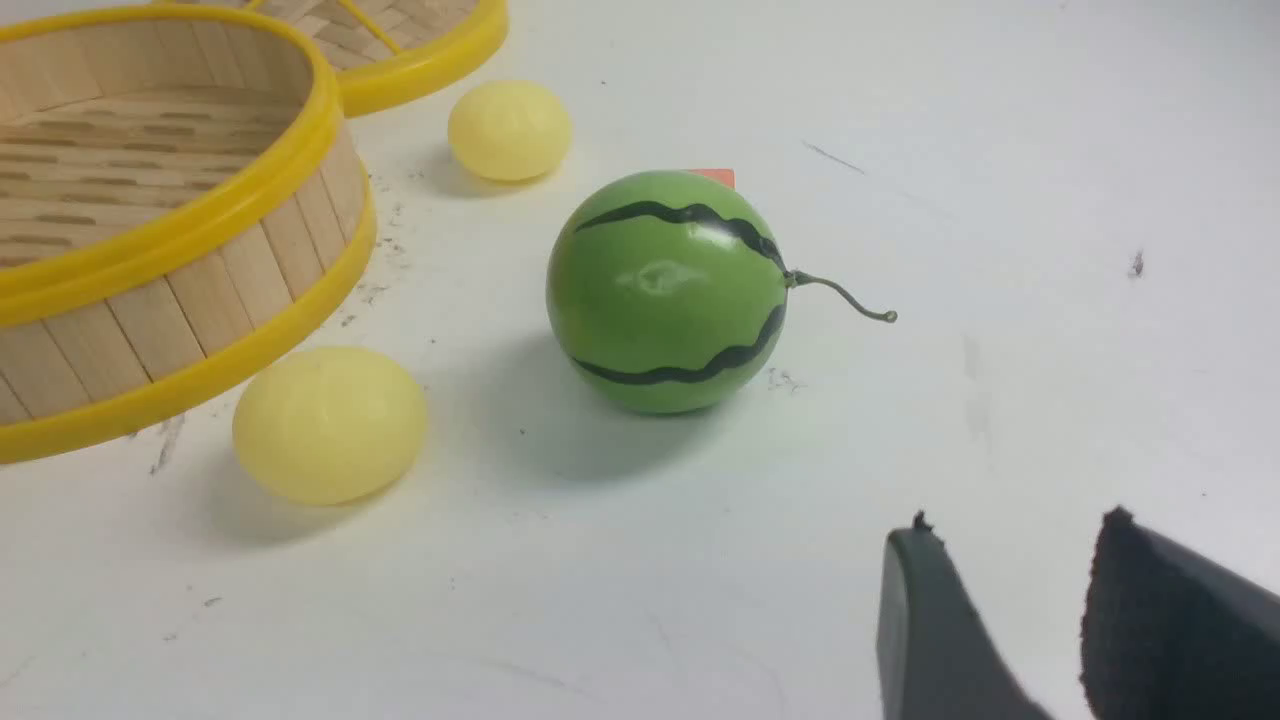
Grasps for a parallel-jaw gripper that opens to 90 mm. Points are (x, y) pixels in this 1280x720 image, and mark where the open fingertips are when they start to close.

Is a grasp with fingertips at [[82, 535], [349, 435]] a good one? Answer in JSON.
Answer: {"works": false, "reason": "finger_hits_object"}

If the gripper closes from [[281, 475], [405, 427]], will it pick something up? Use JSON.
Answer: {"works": false, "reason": "too_narrow"}

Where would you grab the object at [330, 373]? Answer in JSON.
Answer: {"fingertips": [[214, 502], [462, 404]]}

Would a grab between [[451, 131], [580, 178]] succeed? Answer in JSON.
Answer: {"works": true}

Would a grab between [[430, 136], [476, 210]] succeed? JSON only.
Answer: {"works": false, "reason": "slips"}

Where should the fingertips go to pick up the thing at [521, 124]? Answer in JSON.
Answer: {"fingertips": [[434, 160], [594, 147]]}

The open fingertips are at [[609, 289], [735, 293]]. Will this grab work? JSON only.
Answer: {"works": false, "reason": "too_narrow"}

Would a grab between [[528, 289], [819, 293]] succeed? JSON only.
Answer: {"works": true}

